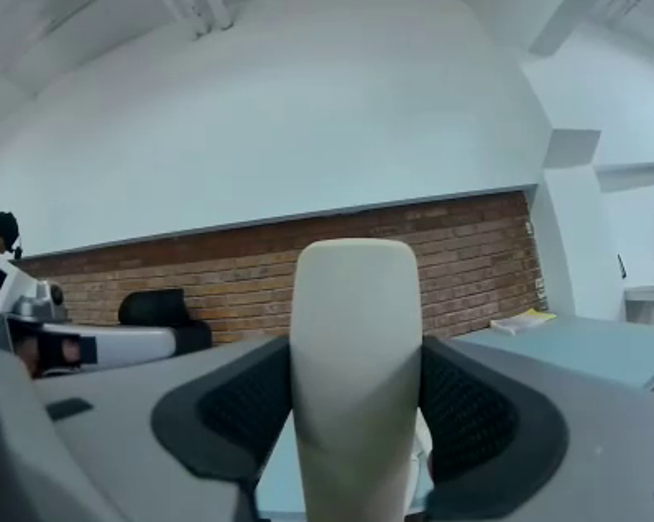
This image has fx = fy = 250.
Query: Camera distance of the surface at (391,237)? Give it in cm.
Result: 114.4cm
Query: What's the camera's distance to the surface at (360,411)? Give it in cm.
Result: 8.8cm
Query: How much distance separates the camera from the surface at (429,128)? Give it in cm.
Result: 100.9cm
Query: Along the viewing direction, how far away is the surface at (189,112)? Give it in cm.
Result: 115.3cm
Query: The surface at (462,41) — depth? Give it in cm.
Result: 101.0cm
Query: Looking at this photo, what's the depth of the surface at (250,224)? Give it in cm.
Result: 112.3cm
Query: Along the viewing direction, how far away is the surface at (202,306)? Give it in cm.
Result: 122.1cm
